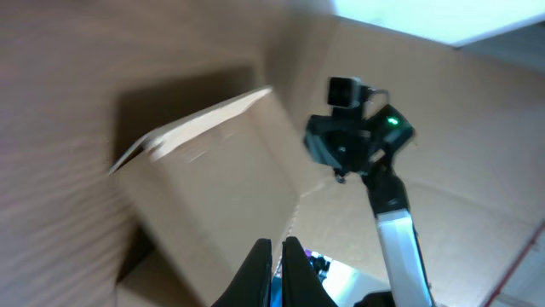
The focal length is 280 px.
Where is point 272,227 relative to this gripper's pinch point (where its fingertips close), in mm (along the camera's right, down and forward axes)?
(-1, 38, 176)

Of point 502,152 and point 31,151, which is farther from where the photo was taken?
point 502,152

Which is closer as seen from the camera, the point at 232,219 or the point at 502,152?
the point at 232,219

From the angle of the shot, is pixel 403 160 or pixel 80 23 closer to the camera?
pixel 80 23

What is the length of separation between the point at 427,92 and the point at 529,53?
257 millimetres

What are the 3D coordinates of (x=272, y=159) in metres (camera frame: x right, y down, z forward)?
(-0.003, 0.006, 0.340)

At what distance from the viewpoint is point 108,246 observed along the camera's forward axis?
0.591 ft

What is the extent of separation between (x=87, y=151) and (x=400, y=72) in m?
0.870

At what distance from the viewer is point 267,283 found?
0.068 metres

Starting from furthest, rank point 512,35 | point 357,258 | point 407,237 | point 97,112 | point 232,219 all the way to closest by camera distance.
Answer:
point 357,258 > point 512,35 > point 407,237 > point 232,219 > point 97,112

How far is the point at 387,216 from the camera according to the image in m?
0.446

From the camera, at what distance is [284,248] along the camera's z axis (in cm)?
8.3

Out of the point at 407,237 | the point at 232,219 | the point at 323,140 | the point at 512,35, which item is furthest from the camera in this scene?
the point at 512,35

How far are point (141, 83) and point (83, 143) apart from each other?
4.7cm

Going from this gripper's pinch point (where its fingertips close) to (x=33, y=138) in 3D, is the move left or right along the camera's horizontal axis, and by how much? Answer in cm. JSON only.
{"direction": "left", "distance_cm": 9.8}

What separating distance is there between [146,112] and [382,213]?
0.395m

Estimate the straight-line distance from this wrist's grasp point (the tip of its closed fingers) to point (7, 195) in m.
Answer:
0.108

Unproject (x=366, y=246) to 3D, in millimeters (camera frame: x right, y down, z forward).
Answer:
(333, 335, 994)

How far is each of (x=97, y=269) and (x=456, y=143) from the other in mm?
933

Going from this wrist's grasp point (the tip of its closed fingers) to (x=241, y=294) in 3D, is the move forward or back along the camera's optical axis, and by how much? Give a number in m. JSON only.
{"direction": "back", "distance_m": 0.037}

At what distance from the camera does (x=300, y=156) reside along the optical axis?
1.133 ft

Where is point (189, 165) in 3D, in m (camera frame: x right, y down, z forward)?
(-0.063, 0.009, 0.205)

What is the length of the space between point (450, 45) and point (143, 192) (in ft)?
2.973

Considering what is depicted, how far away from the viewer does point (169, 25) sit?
0.166m

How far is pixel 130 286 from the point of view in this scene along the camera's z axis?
0.204 meters

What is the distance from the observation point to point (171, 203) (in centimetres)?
17.8

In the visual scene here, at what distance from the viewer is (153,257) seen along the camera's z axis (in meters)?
0.225
